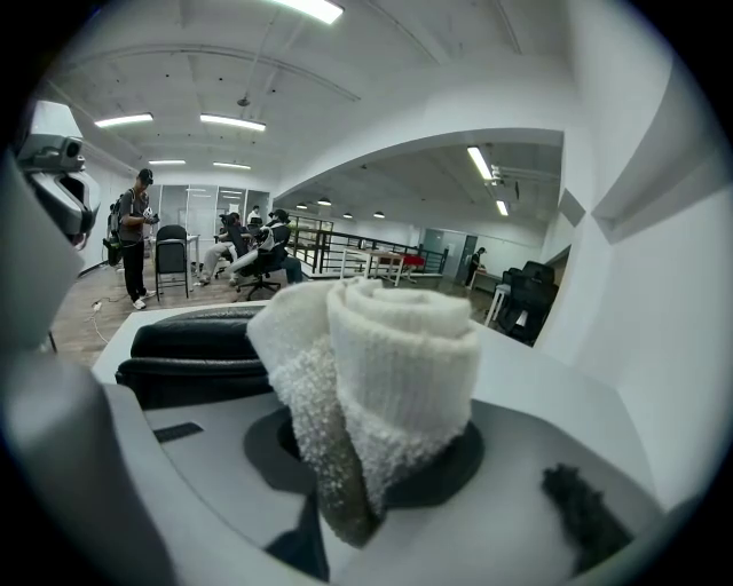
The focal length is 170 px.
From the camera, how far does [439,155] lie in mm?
3388

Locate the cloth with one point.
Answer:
(372, 378)

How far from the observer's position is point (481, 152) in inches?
83.42

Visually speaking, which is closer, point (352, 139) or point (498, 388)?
point (498, 388)

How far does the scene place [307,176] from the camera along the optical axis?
344.8cm

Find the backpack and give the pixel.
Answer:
(196, 349)

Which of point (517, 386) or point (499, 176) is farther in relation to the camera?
point (499, 176)

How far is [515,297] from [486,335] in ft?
5.20

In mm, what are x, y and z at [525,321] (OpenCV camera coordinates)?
(1641, 268, 1437)

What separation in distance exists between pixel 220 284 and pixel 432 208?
20.449 ft

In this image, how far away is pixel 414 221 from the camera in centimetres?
548.2

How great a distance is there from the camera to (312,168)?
129.14 inches

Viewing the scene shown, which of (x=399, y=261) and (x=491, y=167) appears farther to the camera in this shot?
(x=399, y=261)

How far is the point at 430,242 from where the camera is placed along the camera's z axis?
5.55 metres

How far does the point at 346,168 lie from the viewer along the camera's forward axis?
101.86 inches

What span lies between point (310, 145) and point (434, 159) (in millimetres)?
3168

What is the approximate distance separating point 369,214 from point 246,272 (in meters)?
4.53

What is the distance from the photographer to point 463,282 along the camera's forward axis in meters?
5.56

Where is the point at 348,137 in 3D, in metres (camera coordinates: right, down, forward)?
(-0.340, -2.641, 2.275)
